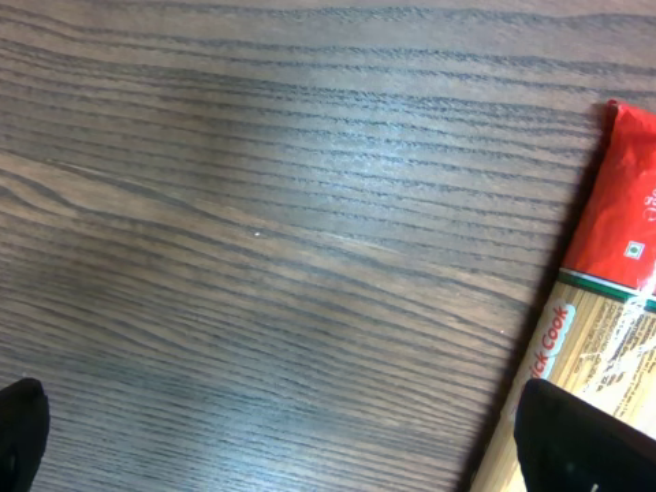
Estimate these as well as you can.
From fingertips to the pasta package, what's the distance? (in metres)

The separation between the fingertips and the pasta package measures 0.149 m.

